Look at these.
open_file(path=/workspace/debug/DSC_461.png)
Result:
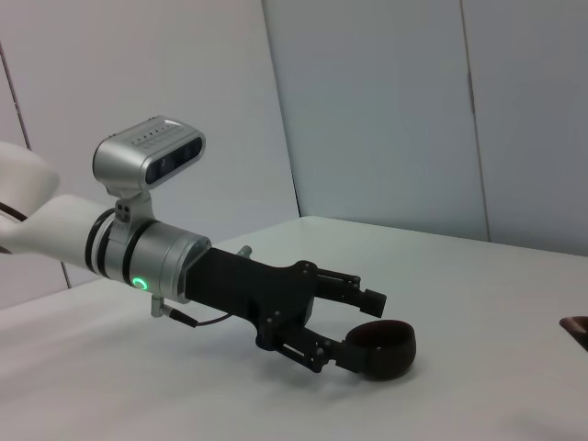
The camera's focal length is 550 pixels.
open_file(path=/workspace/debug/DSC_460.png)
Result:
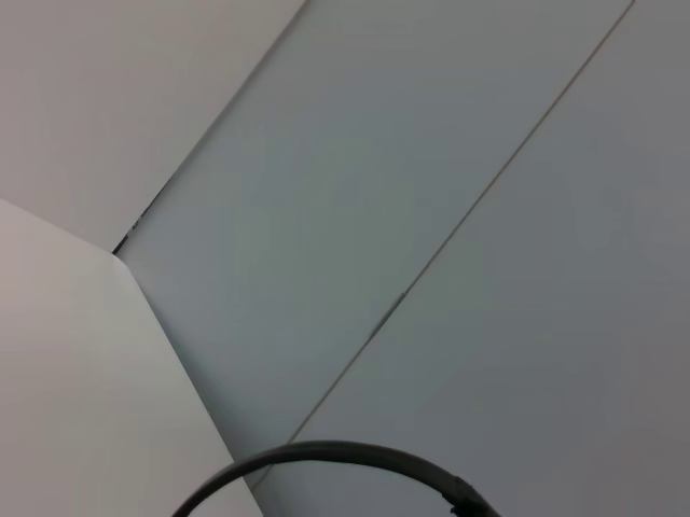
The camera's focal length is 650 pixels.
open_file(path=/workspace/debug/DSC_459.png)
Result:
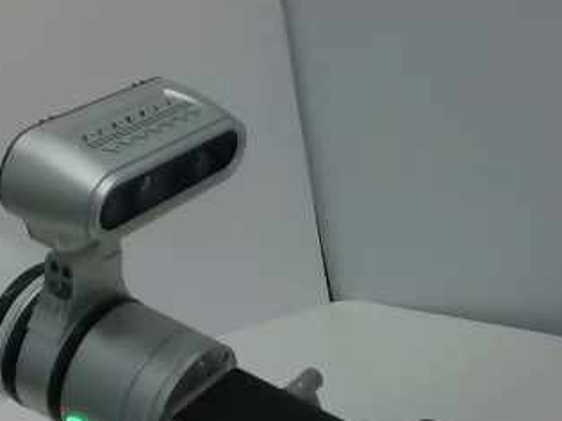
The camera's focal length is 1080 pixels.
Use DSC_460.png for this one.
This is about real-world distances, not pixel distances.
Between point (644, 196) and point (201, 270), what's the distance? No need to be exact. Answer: ~45 cm
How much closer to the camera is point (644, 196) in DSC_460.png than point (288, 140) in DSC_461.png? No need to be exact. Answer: 51 cm
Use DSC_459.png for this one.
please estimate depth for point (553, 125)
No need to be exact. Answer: ~74 cm
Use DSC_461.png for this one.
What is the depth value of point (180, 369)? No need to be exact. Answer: ~48 cm
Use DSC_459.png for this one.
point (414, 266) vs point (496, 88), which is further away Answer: point (414, 266)
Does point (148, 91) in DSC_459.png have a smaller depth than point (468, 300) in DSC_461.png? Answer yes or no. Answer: yes
